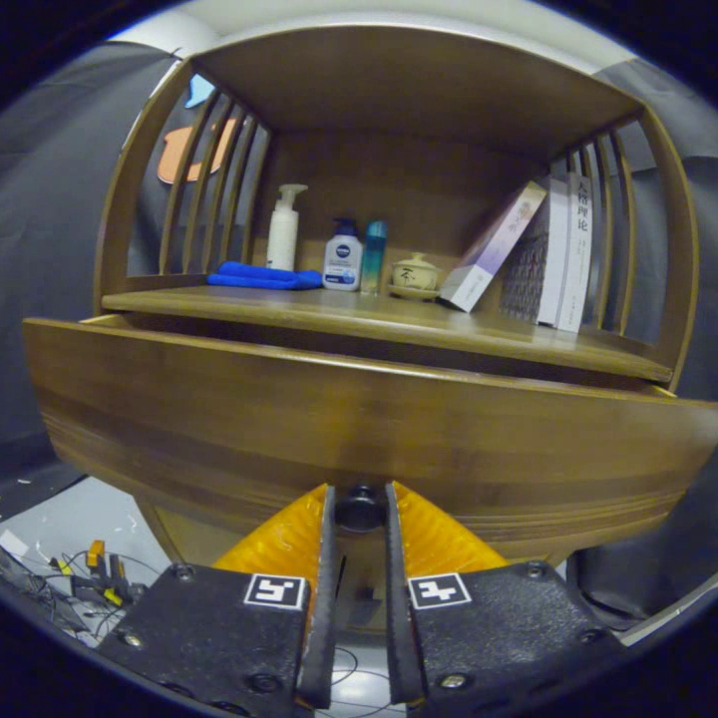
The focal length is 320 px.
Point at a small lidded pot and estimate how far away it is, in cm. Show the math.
Location: (414, 274)
Endpoints: (391, 272), (439, 280)
Apparent span = √((439 − 391)² + (280 − 272)²) = 49 px
Actual span ≈ 7.3 cm
Depth = focal length × actual span / apparent span = 320 × 7.3 / 49 = 47.7 cm
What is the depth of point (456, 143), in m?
0.427
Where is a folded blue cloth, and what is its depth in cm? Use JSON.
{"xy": [263, 276], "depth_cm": 40.8}
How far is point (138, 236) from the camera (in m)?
0.791
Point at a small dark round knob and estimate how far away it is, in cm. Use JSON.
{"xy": [359, 506], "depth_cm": 12.1}
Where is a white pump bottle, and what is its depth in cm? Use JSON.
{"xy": [284, 229], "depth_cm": 45.0}
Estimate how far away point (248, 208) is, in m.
0.490
